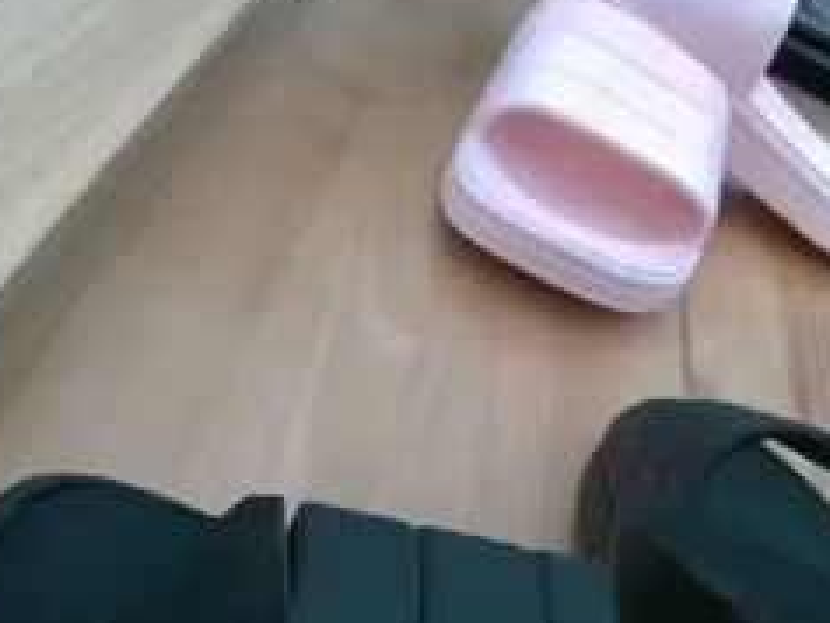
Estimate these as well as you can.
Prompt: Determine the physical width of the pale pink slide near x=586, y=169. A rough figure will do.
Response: Approximately 0.09 m.

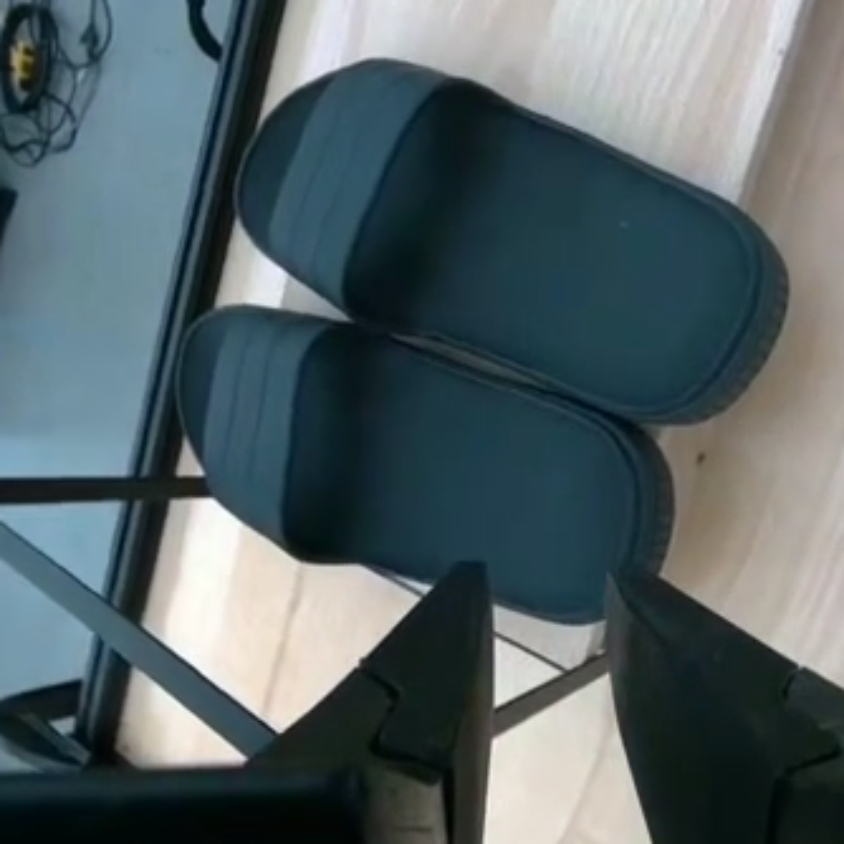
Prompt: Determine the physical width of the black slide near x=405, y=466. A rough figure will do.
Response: Approximately 0.08 m.

